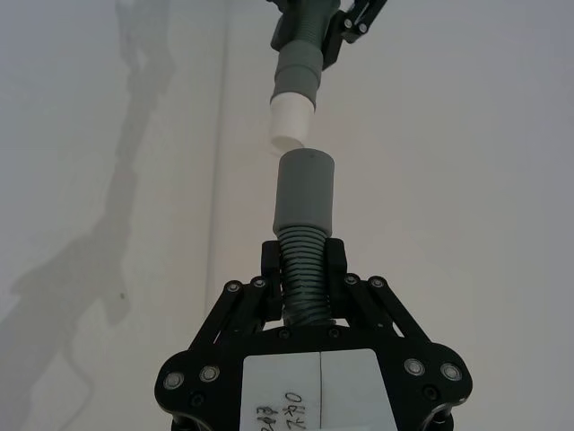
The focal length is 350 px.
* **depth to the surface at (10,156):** 201 mm
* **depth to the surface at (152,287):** 295 mm
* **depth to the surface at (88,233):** 243 mm
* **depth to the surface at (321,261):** 162 mm
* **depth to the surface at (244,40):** 520 mm
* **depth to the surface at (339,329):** 122 mm
